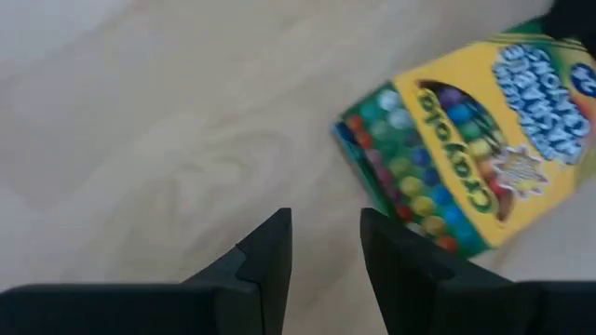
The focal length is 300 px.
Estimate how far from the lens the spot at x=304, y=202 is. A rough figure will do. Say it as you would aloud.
thirteen centimetres

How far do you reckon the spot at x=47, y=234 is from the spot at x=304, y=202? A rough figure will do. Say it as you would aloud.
ten centimetres

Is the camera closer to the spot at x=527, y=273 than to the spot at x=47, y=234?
nope

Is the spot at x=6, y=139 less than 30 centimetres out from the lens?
yep

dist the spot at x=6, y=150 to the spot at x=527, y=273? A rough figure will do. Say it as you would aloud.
twenty-two centimetres

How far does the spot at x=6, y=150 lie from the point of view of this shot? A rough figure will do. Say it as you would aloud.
eleven centimetres

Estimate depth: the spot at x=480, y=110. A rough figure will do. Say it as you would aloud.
thirteen centimetres

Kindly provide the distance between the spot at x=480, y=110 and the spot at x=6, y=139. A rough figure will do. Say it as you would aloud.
nineteen centimetres

